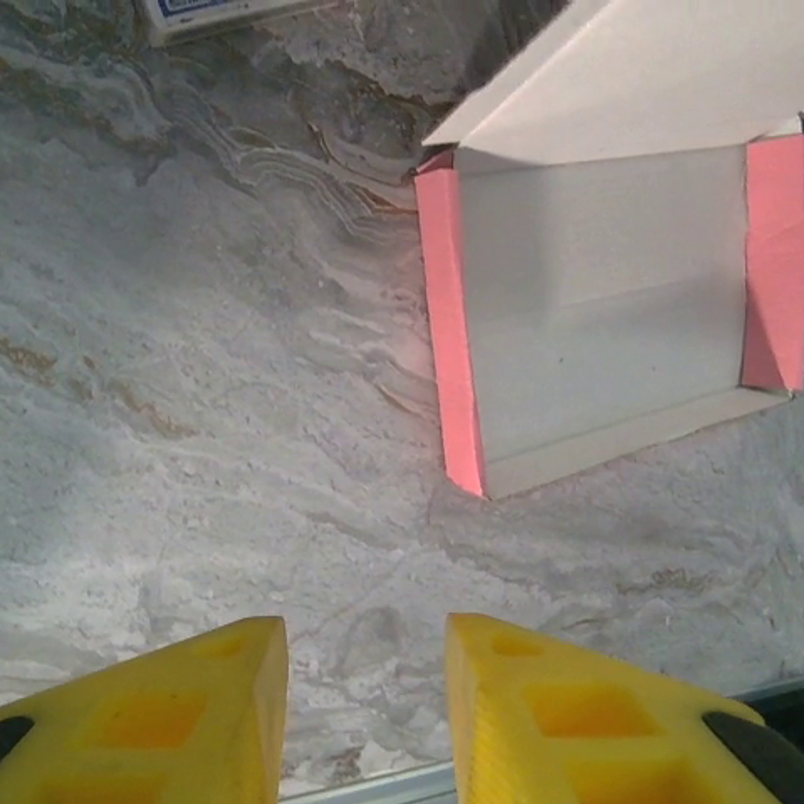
Judging by the camera view, is the white cardboard blank at x=623, y=76 within 10 centimeters of the gripper's fingertips, straight-line?
No.
To get to the small printed box at x=175, y=24, must the white cardboard blank at x=623, y=76 move right or left in the picture?
Left.
Would advancing the gripper 30 centimeters along its pointing direction leave the fingertips short of the point level with the small printed box at x=175, y=24?
No.
Which vertical direction, in this photo, should the gripper move to close the distance between itself and the small printed box at x=175, y=24?
Up.
